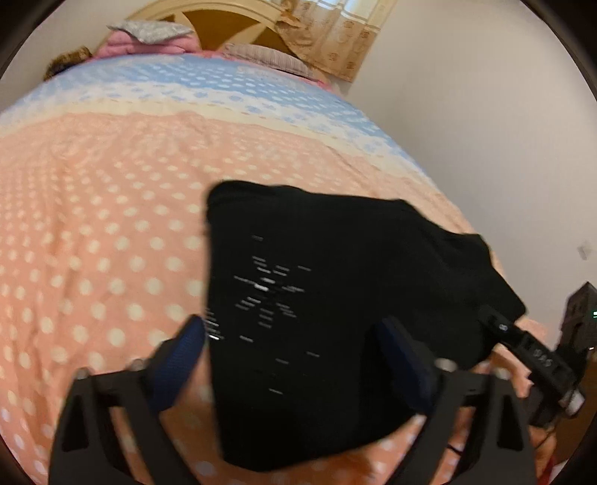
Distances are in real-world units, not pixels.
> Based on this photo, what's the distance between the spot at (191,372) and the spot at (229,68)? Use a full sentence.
distance from the spot at (191,372) to the spot at (229,68) is roughly 0.975 meters
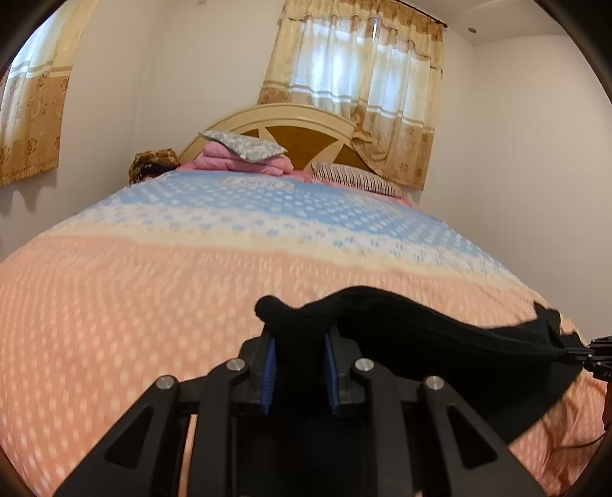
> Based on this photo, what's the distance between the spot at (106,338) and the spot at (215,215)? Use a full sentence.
distance from the spot at (106,338) to the spot at (215,215) is roughly 0.405 meters
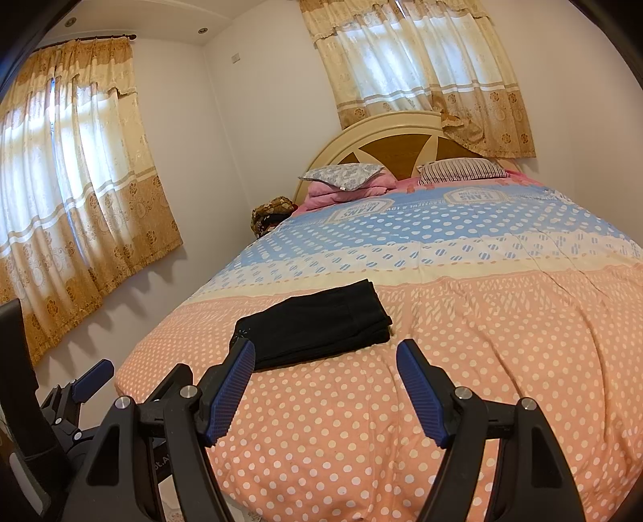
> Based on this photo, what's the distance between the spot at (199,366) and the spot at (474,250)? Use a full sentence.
distance from the spot at (199,366) to the spot at (474,250) is roughly 0.679 meters
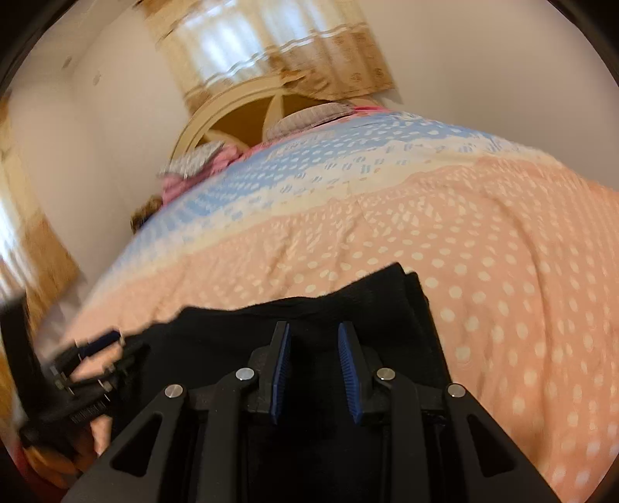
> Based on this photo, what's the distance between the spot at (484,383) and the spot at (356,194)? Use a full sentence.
distance from the spot at (484,383) to the spot at (356,194) is roughly 0.303 meters
